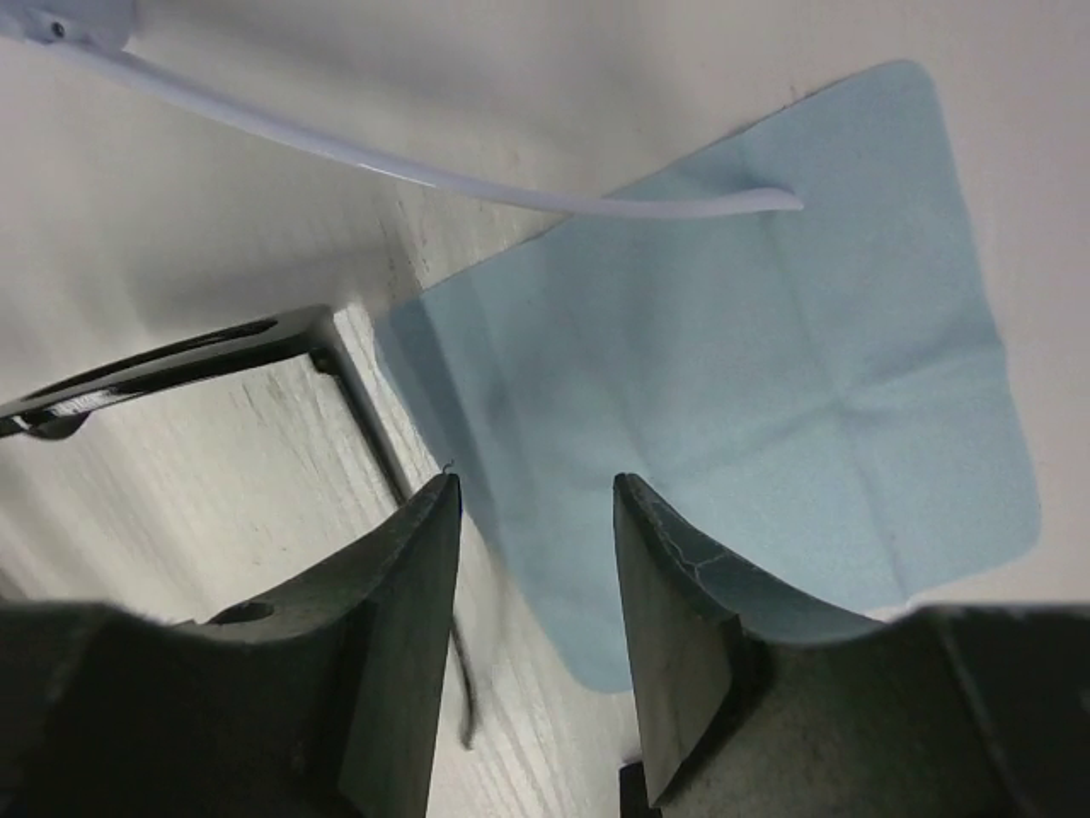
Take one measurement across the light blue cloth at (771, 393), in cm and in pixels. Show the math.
Actual span ≈ 13.7 cm
Edge pixels: (483, 531), (983, 293)
Apparent span = √((983 - 483)² + (531 - 293)²) = 554 px
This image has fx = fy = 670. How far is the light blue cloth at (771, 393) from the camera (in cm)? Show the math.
Depth = focal length × actual span / apparent span = 670 × 13.7 / 554 = 16.6 cm
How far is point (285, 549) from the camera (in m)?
0.190
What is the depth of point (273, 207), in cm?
15.1
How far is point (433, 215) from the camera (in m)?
0.151
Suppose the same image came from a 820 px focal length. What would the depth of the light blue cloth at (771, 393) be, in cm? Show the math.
Depth = focal length × actual span / apparent span = 820 × 13.7 / 554 = 20.3 cm
